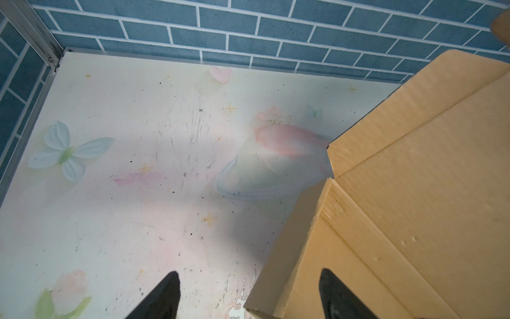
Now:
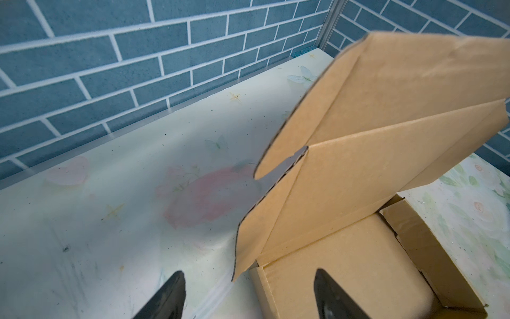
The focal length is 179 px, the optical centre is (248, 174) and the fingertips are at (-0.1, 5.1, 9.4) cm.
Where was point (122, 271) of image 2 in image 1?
[218, 140]
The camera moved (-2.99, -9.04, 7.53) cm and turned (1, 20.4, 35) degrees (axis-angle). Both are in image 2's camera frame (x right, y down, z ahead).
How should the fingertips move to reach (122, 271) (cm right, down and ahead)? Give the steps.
Same point in image 1: (218, 140)
Lens distortion: small, but non-square pixels can throw off triangulation
Estimated depth ≈ 22.8 cm
Right of the camera ≈ -16.1 cm
Down from the camera ≈ 11.5 cm
Offset = (right, down, depth) - fingertips = (-16.1, 11.5, 22.8) - (-0.1, 5.1, 9.4) = (-16.0, 6.4, 13.4) cm
Between the fingers? no
